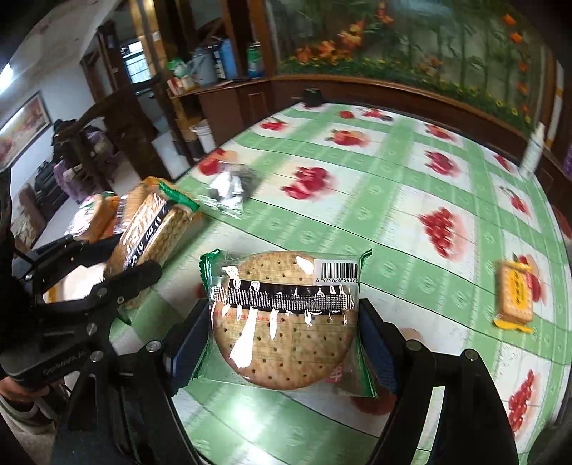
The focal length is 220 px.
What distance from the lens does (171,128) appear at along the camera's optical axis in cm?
68.3

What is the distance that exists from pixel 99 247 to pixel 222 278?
4.58 inches

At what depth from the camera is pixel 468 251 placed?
0.696 feet

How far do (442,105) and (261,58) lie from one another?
1.134 metres

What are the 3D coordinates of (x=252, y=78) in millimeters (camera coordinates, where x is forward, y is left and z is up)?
(1215, 212, 1132)

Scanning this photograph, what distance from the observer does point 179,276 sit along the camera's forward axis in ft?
0.831

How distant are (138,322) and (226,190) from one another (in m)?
0.218

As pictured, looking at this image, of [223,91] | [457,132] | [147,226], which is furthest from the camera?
[223,91]

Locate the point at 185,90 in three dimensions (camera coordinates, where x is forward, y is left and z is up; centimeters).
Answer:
(141.4, 83.6, 128.7)

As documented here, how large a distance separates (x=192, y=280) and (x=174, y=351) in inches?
7.53

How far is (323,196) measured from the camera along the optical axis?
307 mm

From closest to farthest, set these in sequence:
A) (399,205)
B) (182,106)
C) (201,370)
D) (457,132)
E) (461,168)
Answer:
(201,370), (399,205), (461,168), (457,132), (182,106)

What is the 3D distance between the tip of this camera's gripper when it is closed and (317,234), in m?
0.149

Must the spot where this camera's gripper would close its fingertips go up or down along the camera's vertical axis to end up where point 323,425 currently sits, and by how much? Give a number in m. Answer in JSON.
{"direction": "down", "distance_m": 0.118}

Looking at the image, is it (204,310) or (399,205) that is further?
(399,205)

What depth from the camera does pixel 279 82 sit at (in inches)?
45.49

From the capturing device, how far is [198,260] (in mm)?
265

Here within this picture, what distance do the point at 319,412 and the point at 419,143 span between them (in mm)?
515

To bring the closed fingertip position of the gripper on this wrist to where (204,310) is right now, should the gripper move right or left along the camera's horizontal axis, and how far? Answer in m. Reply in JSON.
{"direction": "left", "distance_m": 0.040}

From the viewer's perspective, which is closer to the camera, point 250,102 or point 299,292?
point 299,292

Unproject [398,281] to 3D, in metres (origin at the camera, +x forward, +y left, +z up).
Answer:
(0.210, -0.123, -0.042)

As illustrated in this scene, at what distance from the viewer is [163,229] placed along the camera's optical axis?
13.2 centimetres

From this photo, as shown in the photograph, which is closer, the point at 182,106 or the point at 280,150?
the point at 280,150

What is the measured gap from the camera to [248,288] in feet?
0.356

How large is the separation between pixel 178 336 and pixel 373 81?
4.344 ft

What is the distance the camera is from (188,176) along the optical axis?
1.261ft

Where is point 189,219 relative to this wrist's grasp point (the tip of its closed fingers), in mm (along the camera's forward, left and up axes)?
(14, 66, 52)
